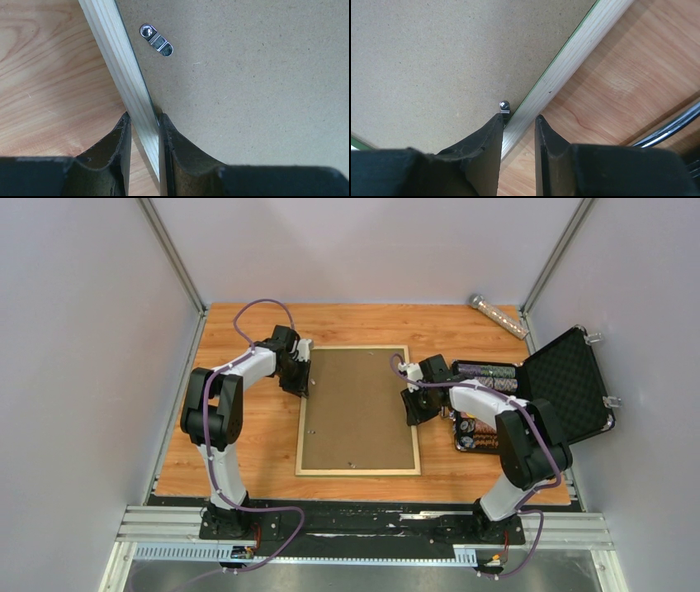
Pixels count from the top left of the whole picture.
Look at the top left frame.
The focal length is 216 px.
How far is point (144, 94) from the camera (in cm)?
13.7
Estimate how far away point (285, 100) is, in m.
0.176
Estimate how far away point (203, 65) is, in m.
0.142
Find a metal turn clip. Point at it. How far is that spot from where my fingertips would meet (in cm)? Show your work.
Where the fingertips would meet: at (145, 117), depth ≈ 14.9 cm
Metal turn clip: at (156, 40), depth ≈ 12.8 cm
Ahead = object depth - fingertip depth = 12.8 - 14.9 = -2.1 cm
Right of the fingertips ≈ 0.7 cm
Down from the fingertips ≈ -4.9 cm
Total distance = √(ahead² + right² + down²) = √((-2.1)² + 0.7² + (-4.9)²) = 5.4 cm
